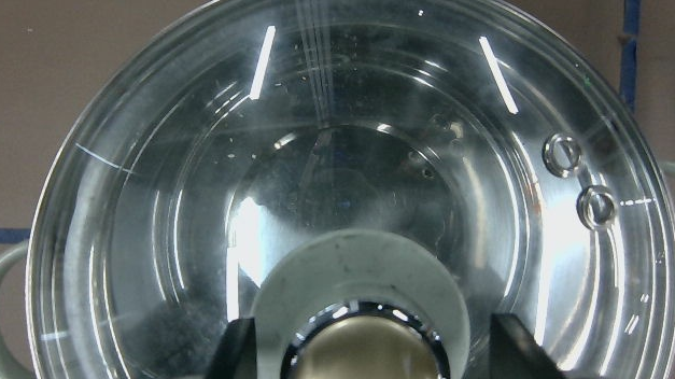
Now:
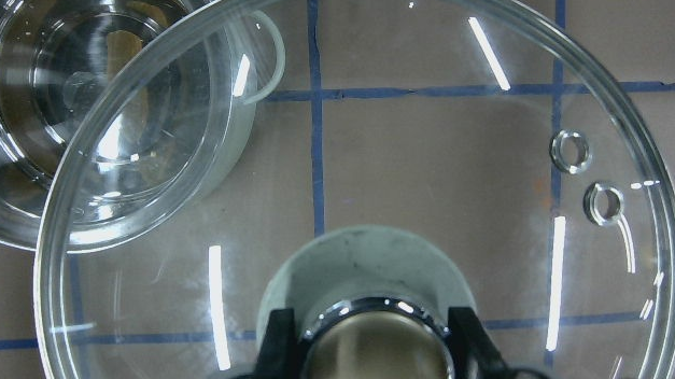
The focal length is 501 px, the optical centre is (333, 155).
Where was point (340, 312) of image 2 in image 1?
moved
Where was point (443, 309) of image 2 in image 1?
moved
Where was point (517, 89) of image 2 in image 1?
out of view
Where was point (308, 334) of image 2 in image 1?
moved
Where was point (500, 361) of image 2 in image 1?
on the gripper
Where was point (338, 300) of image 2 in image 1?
moved
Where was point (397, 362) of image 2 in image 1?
moved
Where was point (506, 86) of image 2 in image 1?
out of view
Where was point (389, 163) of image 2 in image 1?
out of view
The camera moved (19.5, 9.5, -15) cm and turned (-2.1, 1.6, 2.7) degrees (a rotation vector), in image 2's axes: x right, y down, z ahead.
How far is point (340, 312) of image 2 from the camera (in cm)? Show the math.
Match in image 1: it moved, so can't triangulate
Estimated depth ≈ 13.2 cm
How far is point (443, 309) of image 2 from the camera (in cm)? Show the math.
Match in image 1: it moved, so can't triangulate
Estimated depth ≈ 14.9 cm
